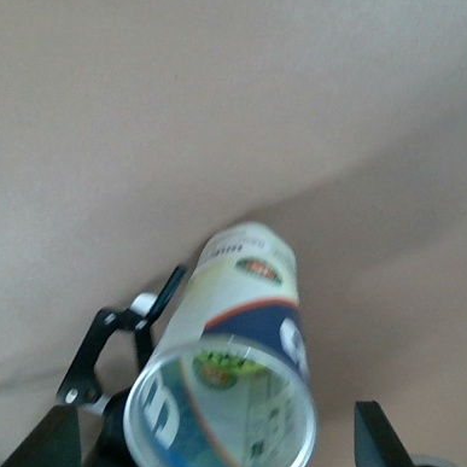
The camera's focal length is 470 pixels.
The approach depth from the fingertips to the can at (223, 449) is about 6.2 cm.
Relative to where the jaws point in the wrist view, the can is 5.1 cm down.
